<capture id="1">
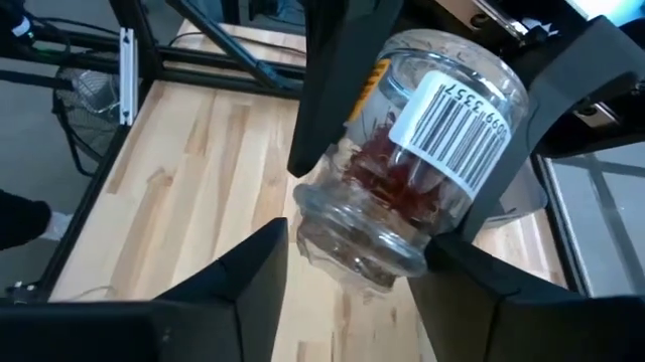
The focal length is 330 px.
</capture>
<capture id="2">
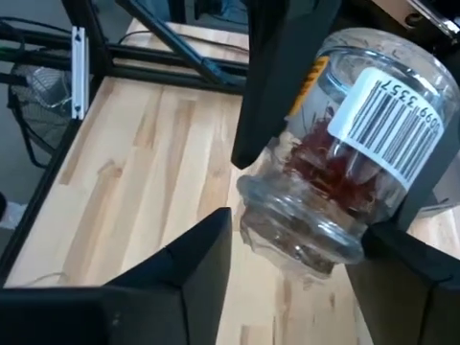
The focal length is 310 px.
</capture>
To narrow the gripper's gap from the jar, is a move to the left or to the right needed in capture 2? Right.
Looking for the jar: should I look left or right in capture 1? Right.
